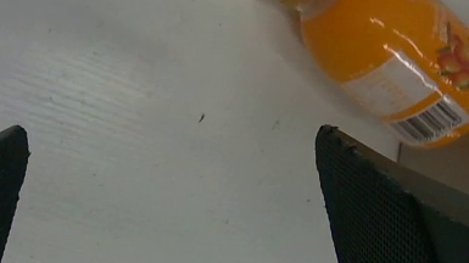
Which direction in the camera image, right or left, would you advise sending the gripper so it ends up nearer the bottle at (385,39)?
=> right
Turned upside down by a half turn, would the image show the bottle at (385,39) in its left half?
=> yes
